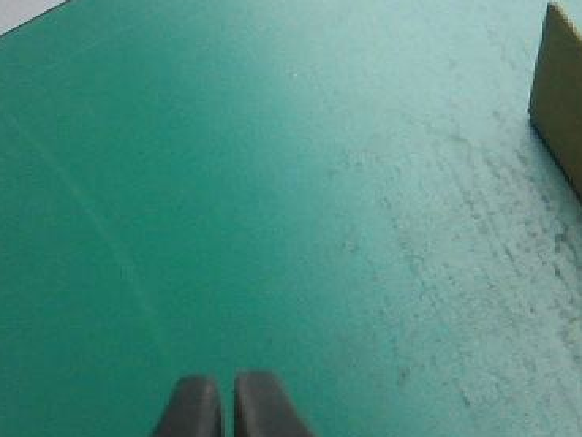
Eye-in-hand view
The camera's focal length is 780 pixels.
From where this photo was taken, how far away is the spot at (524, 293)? 0.427 m
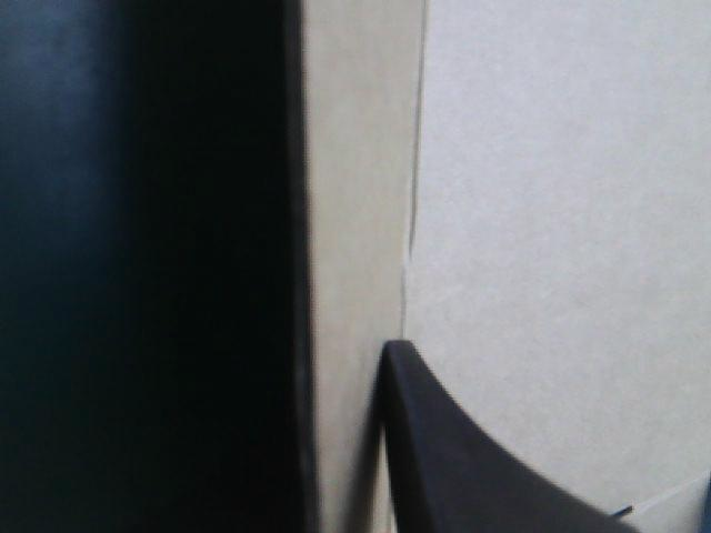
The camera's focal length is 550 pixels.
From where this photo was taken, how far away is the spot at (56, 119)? 0.100 m
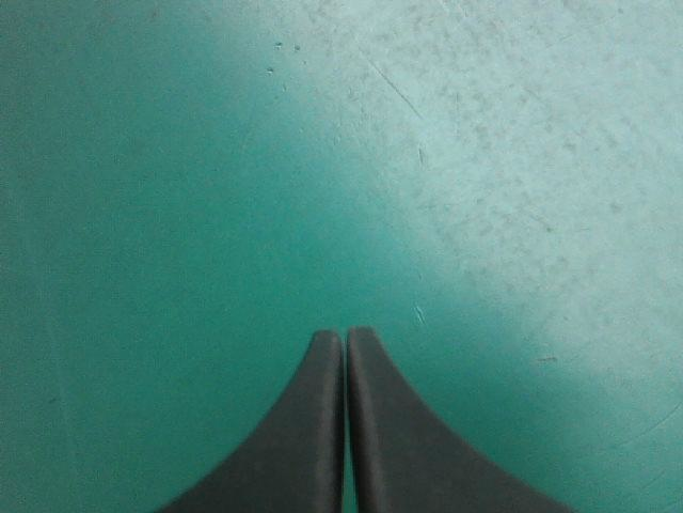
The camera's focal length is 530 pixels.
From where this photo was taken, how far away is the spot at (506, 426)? 0.211 m
